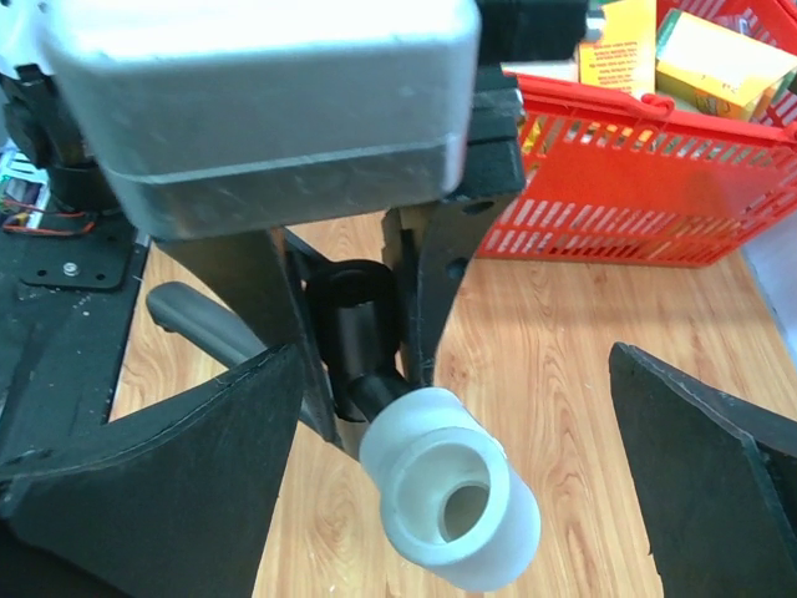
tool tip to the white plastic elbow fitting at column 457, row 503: 39 millimeters.
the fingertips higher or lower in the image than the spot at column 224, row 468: Higher.
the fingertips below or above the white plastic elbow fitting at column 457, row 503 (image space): Above.
